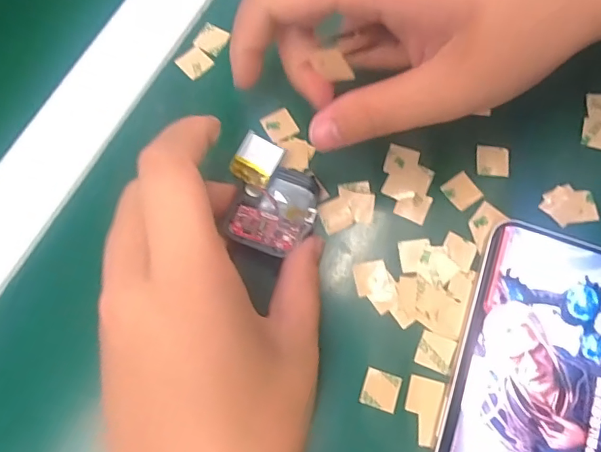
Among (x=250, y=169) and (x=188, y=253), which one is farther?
(x=250, y=169)

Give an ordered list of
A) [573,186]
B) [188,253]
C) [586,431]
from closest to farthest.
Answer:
[188,253]
[586,431]
[573,186]

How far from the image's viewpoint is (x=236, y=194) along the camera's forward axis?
0.23m

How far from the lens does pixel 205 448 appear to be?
0.15 meters

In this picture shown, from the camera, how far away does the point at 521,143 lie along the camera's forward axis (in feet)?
0.80

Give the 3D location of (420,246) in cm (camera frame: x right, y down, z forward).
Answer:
(5.6, 1.0, 22.8)

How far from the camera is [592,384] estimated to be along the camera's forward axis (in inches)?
8.06

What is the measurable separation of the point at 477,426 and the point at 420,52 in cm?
15.2

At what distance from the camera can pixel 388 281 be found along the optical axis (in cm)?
22.3

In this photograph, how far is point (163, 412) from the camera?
15.3cm

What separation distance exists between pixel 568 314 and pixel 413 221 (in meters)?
0.08

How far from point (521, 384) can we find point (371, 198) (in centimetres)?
10.3

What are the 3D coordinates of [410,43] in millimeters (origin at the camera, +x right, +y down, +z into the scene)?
(41, -69, 183)

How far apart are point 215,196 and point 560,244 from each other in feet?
0.52

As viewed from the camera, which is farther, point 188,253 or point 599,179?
point 599,179

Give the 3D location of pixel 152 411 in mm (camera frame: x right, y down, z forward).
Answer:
(-47, 59, 155)

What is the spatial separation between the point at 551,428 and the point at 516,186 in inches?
4.28

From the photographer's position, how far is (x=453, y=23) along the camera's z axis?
169mm

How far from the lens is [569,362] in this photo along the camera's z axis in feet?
0.68

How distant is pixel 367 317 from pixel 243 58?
0.12 meters

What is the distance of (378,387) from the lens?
8.33 inches

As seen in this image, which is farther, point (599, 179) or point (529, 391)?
point (599, 179)

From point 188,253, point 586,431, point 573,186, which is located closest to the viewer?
point 188,253
